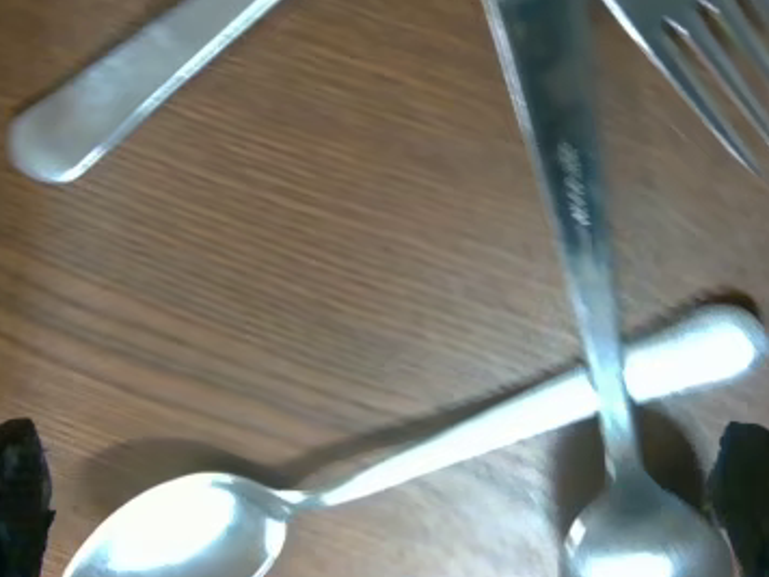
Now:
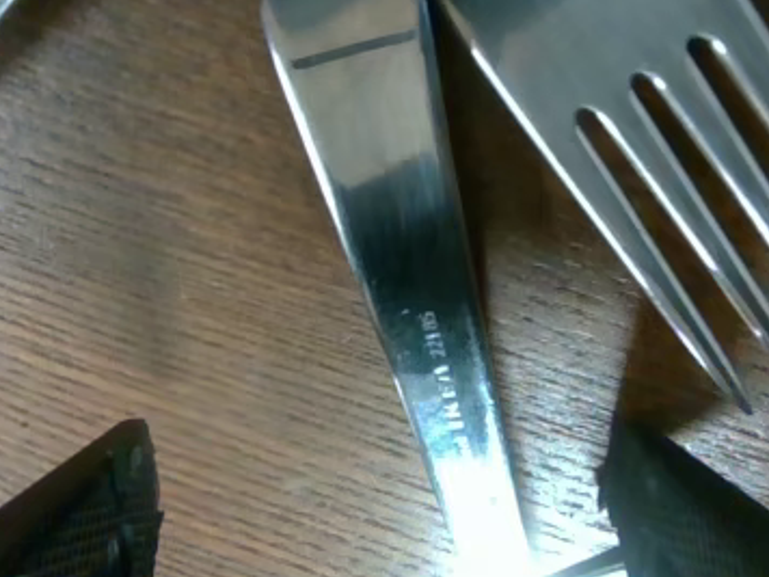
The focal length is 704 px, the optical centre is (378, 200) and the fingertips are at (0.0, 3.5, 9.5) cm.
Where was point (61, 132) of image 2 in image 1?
[326, 39]
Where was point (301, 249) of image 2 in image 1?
[481, 115]
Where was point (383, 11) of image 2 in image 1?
out of view
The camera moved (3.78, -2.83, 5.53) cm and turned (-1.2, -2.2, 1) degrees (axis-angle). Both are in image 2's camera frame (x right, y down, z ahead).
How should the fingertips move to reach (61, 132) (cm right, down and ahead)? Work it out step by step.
In image 1: (326, 39)
Lens distortion: small
Without the rotation = (326, 39) rotated by (1.2, 2.2, -1) degrees = (350, 24)
Shift in x = 350 - 61 = 289 px
Pixels from centre = 350 - 378 = -28 px
Depth = (focal length * move right - pixels from centre * move ahead) / shift = (704 * 3.78 - (-28) * 5.53) / 289 = (2661.12 - (-154.84)) / 289 = 2815.96 / 289 = 9.7 cm
Right of the camera = (x - centre x) * depth / focal length = (61 - 378) * 9.7 / 704 = -4.4 cm
Down from the camera = (y - centre y) * depth / focal length = (132 - 200) * 9.7 / 704 = -0.9 cm
Offset = (right, down, depth) - fingertips = (-4.4, -0.9, 9.7) - (0.0, 3.5, 9.5) = (-4.4, -4.4, 0.2) cm
Between the fingers? no
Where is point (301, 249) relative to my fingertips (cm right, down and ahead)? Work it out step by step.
In image 1: (481, 115)
Lens distortion: small
Without the rotation = (481, 115) rotated by (1.2, 2.2, -1) degrees = (507, 97)
Shift in x = 507 - 301 = 206 px
Pixels from centre = 507 - 378 = 129 px
Depth = (focal length * move right - pixels from centre * move ahead) / shift = (704 * 3.78 - 129 * 5.53) / 206 = (2661.12 - 713.37) / 206 = 1947.75 / 206 = 9.5 cm
Right of the camera = (x - centre x) * depth / focal length = (301 - 378) * 9.5 / 704 = -1.0 cm
Down from the camera = (y - centre y) * depth / focal length = (249 - 200) * 9.5 / 704 = 0.7 cm
Offset = (right, down, depth) - fingertips = (-1.0, 0.7, 9.5) - (0.0, 3.5, 9.5) = (-1.0, -2.8, 0.0) cm
Between the fingers? no
